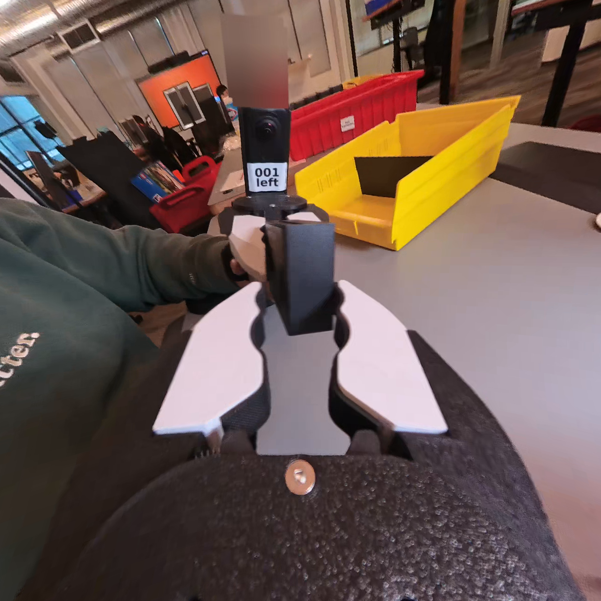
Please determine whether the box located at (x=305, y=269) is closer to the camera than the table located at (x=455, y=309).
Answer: yep
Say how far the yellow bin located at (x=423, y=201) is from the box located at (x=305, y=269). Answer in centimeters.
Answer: 30 cm
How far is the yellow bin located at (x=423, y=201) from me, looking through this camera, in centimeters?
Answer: 34 cm
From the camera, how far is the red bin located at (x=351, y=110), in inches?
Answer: 28 in
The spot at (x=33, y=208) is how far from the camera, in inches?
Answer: 13 in
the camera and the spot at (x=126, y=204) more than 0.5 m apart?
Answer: yep
